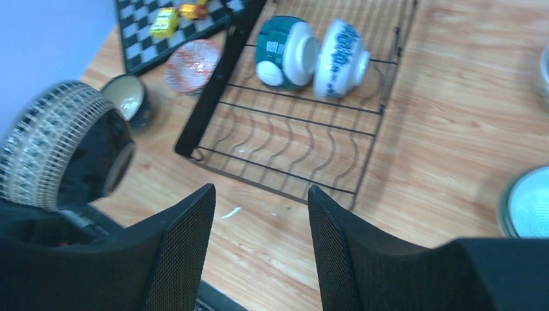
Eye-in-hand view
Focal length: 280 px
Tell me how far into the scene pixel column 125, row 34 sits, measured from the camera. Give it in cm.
67.3 cm

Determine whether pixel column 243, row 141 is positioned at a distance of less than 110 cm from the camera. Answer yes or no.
yes

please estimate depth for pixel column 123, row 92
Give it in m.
0.566 m

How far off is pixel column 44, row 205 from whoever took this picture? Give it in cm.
20.9 cm

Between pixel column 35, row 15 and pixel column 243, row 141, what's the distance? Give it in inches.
23.4 in

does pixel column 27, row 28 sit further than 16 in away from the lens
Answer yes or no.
yes

